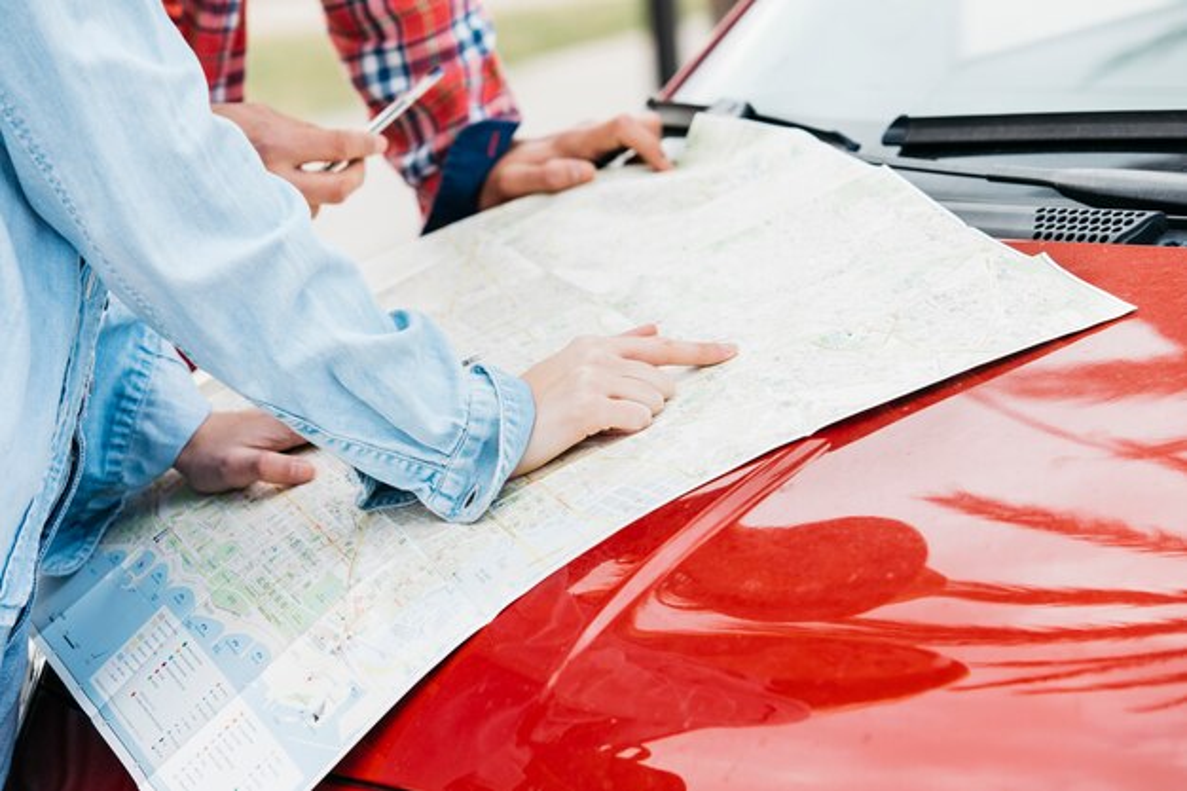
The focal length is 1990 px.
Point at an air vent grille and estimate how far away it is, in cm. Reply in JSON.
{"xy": [1091, 224], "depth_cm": 219.0}
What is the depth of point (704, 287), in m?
2.30
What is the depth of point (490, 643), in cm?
187.3
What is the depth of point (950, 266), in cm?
215.9
